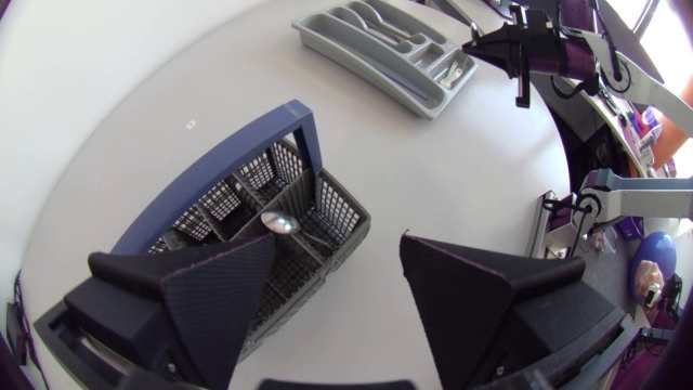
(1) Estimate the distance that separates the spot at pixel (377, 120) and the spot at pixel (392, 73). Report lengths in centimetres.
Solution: 13.6 cm
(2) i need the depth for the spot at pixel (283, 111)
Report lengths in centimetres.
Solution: 14.0 cm
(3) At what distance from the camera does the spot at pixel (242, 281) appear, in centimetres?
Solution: 7.4 cm
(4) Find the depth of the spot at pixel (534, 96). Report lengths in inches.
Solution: 20.0 in
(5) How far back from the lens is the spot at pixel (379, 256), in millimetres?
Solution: 310 mm
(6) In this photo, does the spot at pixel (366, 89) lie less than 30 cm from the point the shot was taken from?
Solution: Nope
